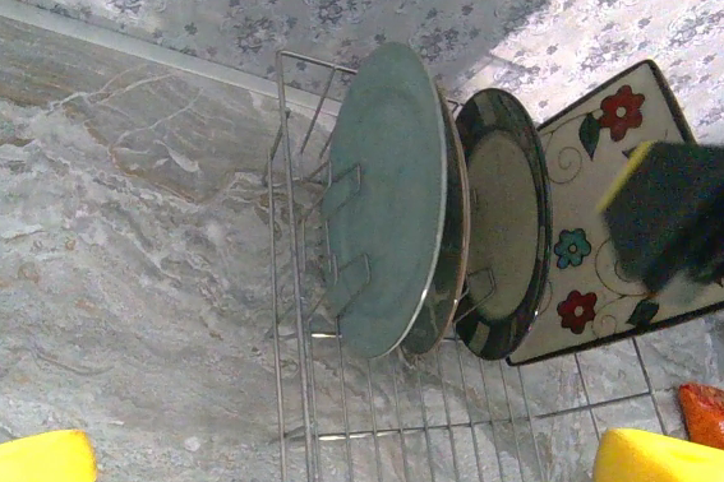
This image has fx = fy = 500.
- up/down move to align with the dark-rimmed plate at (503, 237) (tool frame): Down by 0.079 metres.
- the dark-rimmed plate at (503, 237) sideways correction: Right by 0.130 metres.
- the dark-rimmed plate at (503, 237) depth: 0.404 metres.
